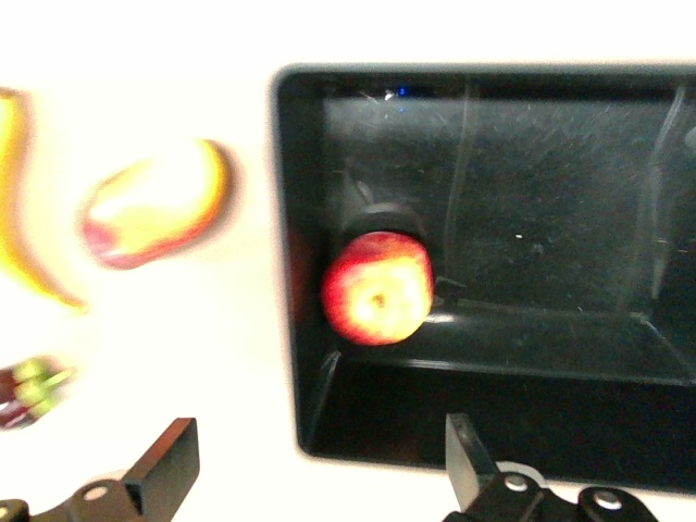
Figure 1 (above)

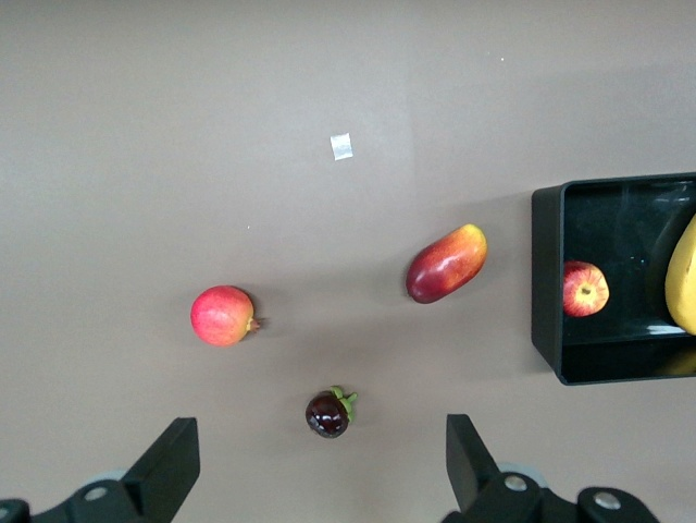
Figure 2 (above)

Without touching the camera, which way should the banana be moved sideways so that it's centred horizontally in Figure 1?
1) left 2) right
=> 2)
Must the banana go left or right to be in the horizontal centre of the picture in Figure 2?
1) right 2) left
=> 2)
